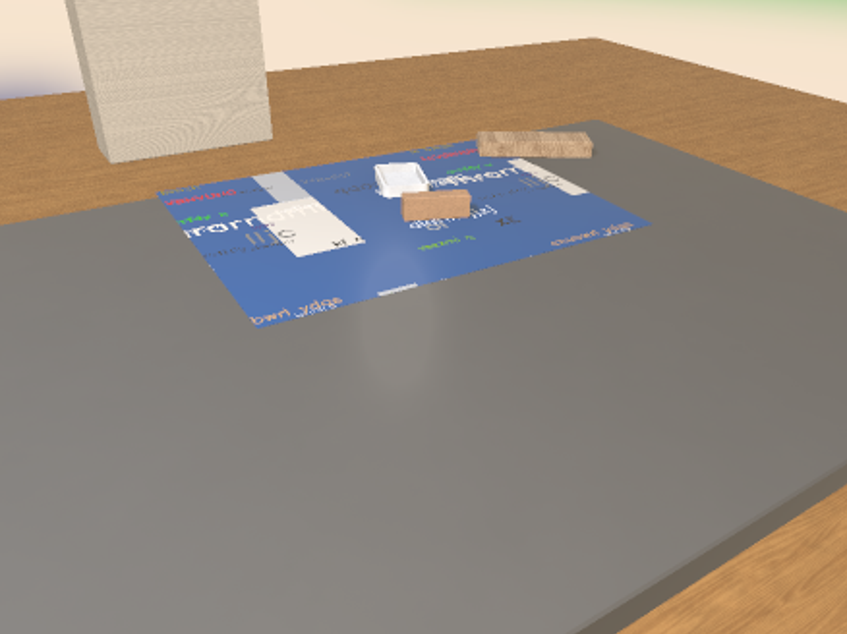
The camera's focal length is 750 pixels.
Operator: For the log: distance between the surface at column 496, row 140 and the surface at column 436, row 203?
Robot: 24.9 centimetres
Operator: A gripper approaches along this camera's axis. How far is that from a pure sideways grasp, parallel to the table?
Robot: 31 degrees
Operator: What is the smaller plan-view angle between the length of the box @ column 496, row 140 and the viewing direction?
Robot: 89 degrees
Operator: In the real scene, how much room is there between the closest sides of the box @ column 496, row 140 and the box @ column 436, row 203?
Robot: 19.9 centimetres
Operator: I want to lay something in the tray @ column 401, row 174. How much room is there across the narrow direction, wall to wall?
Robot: 5.0 centimetres
